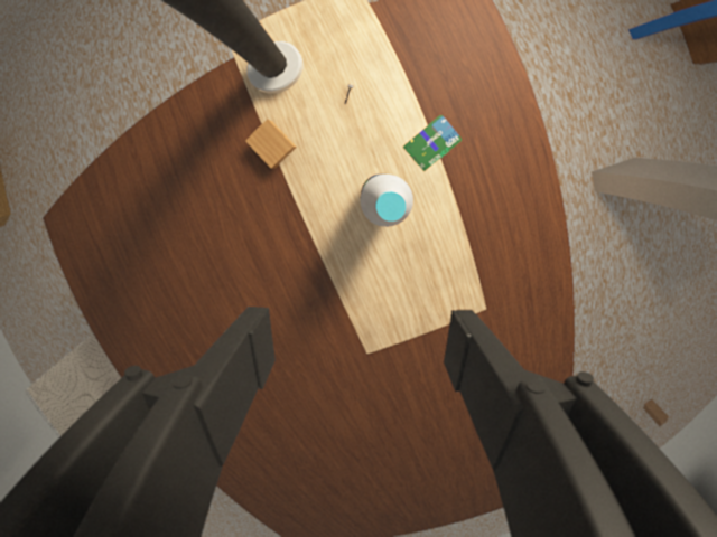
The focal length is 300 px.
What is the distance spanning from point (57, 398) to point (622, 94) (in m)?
3.793

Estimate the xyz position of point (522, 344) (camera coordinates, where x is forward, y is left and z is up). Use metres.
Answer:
(0.560, -0.346, -0.159)

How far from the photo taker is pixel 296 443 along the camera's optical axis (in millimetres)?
658

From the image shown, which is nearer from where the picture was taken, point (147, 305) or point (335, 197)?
point (335, 197)

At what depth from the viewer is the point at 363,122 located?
0.435 metres

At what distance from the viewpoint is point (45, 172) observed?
1217 mm

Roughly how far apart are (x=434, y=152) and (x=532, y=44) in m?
1.326

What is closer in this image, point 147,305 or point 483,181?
point 483,181

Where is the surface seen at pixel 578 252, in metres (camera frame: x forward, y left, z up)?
(1.367, -1.218, 0.090)

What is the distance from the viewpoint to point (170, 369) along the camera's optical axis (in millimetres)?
597

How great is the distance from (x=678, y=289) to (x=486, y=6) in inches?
103.83

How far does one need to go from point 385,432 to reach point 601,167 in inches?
65.74

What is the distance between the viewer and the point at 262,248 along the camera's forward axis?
50.2 centimetres

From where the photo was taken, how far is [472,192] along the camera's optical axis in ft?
1.533

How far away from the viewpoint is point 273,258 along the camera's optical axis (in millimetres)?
507

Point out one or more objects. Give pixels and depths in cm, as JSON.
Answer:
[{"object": "card", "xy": [431, 142], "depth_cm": 44.2}, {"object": "block", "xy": [271, 143], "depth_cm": 42.3}, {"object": "bottle", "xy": [387, 201], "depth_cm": 29.4}]

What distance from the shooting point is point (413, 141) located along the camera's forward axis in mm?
442

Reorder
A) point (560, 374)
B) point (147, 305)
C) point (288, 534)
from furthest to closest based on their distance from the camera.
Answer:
point (288, 534) → point (560, 374) → point (147, 305)
